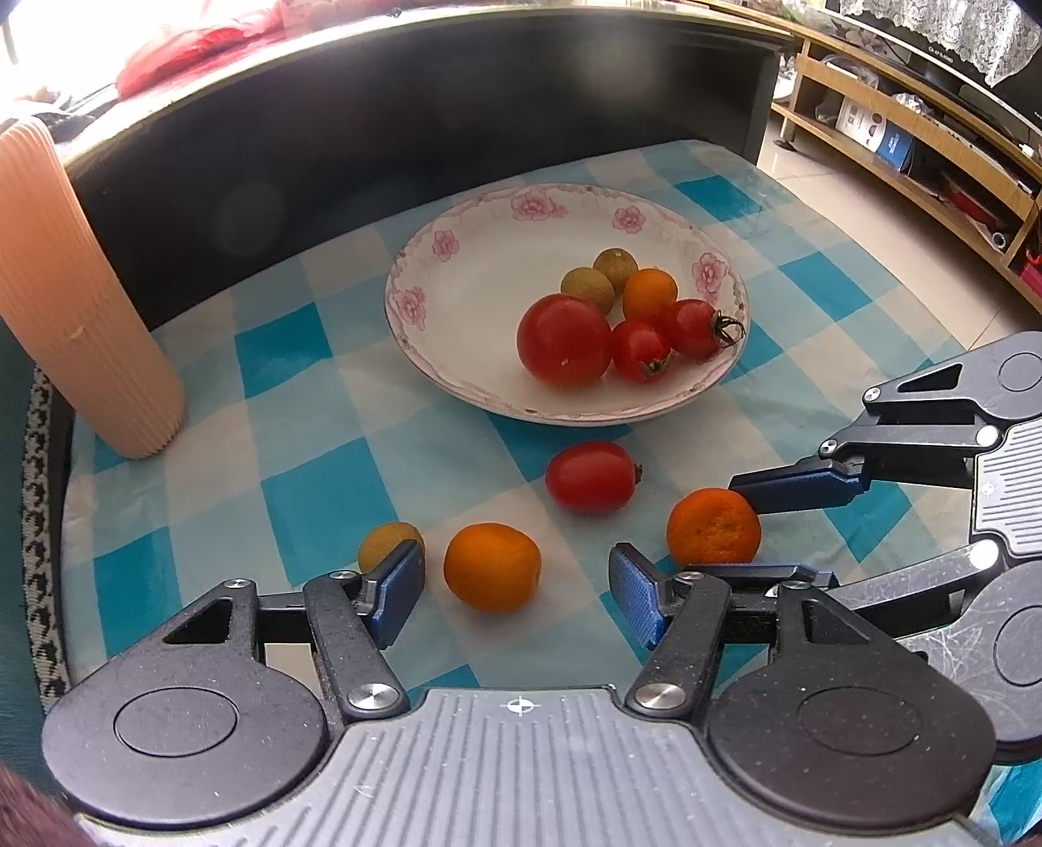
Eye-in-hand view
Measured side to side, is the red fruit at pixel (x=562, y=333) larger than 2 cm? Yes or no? yes
